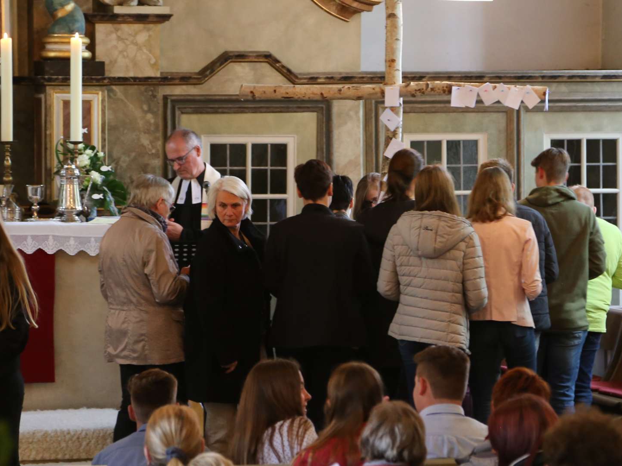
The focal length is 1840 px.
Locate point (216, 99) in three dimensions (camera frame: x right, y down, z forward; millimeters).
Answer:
(-977, -1382, 18931)

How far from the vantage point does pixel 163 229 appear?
28.7ft

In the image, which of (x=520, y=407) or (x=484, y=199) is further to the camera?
(x=484, y=199)

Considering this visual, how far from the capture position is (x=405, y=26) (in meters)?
20.9

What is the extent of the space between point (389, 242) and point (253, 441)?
7.70ft

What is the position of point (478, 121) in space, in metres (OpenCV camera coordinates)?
(1.83, -1.22, 20.08)

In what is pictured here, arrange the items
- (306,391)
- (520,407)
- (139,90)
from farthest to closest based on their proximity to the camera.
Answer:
1. (139,90)
2. (306,391)
3. (520,407)

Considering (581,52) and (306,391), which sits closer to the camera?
(306,391)

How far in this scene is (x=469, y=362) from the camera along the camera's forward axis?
21.9 ft

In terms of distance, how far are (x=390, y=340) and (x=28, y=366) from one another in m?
2.30

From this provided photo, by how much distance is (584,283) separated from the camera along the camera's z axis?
369 inches

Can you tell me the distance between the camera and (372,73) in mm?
18833

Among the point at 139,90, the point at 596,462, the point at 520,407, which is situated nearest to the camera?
the point at 596,462

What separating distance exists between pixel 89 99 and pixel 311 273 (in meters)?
10.1

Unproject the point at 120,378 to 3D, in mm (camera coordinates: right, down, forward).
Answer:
(-1056, 804, 10165)

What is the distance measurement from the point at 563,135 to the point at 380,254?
11.3 metres

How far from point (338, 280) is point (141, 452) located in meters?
2.33

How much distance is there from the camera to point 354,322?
8.31 metres

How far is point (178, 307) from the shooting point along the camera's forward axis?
349 inches

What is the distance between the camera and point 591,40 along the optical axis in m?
21.4

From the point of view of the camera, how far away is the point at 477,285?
26.5 ft

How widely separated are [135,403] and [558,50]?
50.8 ft

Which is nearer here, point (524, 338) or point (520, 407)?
point (520, 407)
